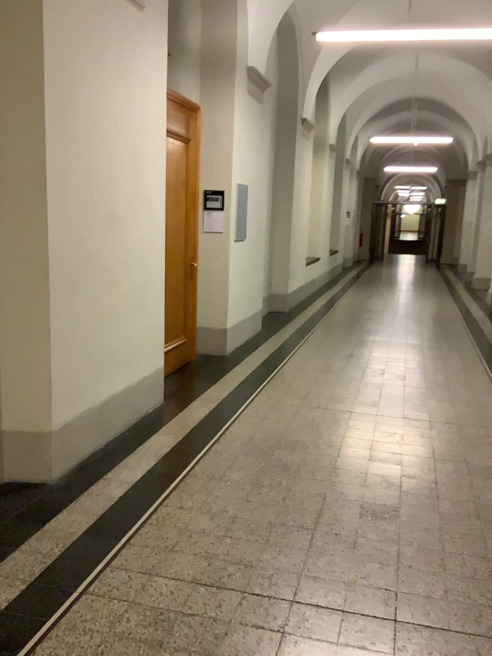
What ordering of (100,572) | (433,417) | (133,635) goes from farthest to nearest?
(433,417) > (100,572) > (133,635)

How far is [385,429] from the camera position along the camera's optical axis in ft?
15.0

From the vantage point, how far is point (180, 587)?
259 cm

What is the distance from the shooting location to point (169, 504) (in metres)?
3.33

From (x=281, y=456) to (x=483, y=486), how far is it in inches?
47.9

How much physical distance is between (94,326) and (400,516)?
2.11 meters

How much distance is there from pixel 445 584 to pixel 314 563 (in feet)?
1.83

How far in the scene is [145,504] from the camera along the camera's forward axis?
3316 mm

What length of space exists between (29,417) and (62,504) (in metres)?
0.51

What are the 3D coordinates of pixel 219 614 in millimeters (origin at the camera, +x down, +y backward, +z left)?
(1098, -2426, 102)

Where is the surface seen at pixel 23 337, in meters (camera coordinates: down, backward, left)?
(0.05, -3.37, 1.19)

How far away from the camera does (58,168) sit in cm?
340

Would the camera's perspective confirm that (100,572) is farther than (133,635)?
Yes

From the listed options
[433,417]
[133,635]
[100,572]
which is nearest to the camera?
[133,635]

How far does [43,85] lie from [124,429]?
229 centimetres

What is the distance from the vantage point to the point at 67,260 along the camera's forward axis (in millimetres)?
3561

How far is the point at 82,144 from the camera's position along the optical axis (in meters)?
3.61

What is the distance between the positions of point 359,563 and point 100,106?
9.57ft

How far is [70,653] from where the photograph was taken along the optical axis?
2.19 m

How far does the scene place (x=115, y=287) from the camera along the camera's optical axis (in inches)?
164

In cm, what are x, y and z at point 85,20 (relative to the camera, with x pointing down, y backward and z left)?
(-171, -353, 89)

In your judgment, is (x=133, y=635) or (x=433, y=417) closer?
(x=133, y=635)
